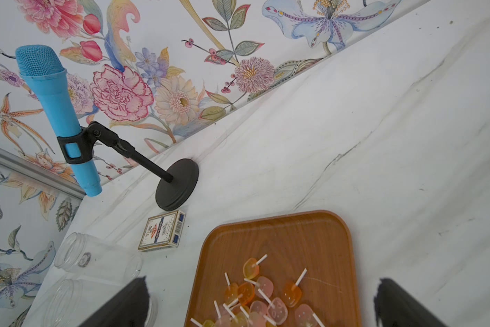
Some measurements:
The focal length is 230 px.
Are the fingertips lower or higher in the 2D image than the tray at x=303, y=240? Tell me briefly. In the 2D image, the fingertips appear lower than the tray at x=303, y=240.
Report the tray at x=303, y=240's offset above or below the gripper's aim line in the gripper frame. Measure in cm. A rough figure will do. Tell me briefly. It's 12 cm down in the gripper's frame.
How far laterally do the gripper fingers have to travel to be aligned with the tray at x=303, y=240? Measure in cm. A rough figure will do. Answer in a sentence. The side-to-side move that centers the gripper on the tray is 5 cm to the right.
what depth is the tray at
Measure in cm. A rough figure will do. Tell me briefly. The tray sits 29 cm from the camera.
